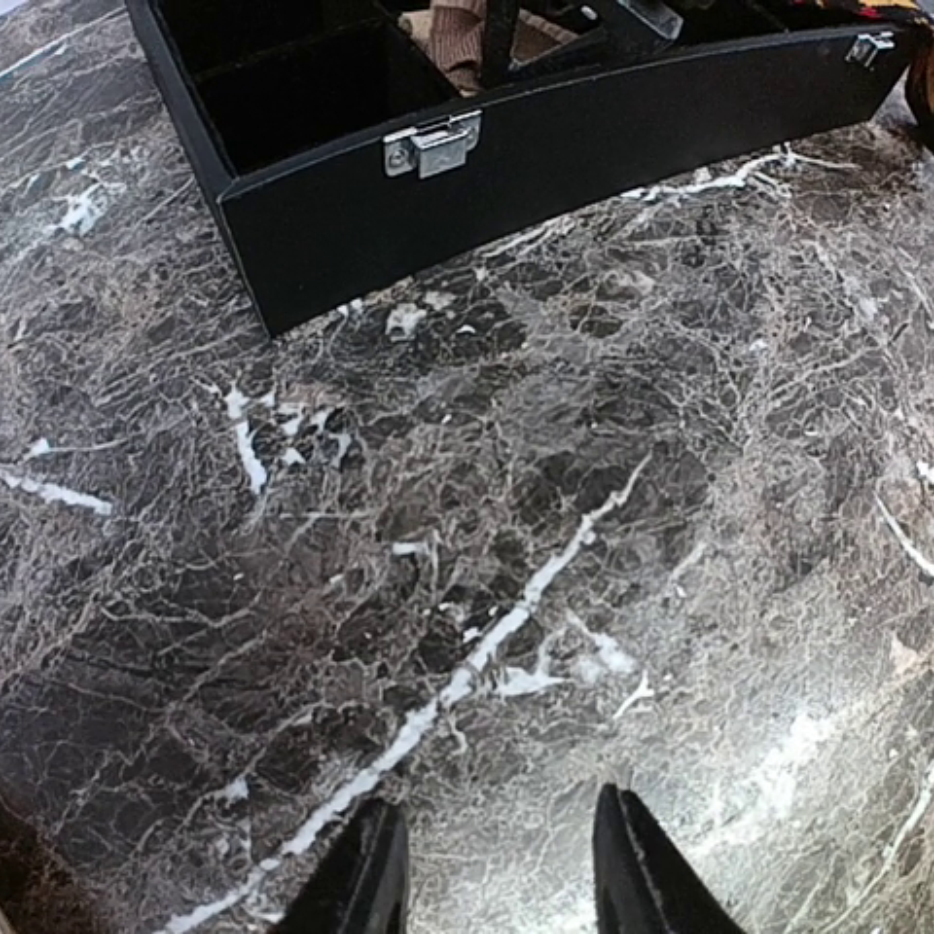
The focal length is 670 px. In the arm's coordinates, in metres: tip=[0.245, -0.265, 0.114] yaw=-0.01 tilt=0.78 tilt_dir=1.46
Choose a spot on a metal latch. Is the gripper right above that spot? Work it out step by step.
Metal latch: at (431, 150)
Where the gripper would land: (460, 762)
Error right in the image ≈ -0.014 m
Error up in the image ≈ 0.166 m
Image right, in the arm's axes = (cos(yaw), sin(yaw)) = (cos(-0.01), sin(-0.01)) = (1.000, -0.010)
Image up, in the arm's axes = (-sin(yaw), cos(yaw)) = (0.010, 1.000)
Move = error right × image right + error up × image up = -0.014 × (1.000, -0.010) + 0.166 × (0.010, 1.000) = (-0.012, 0.166) m
New position = tip + move = (0.245, -0.265) + (-0.012, 0.166) = (0.233, -0.099) m
Distance to move = √((-0.012)² + 0.166²) = 0.166 m
Lined up (within 0.02 m)? 0.166 ≥ 0.02, so no
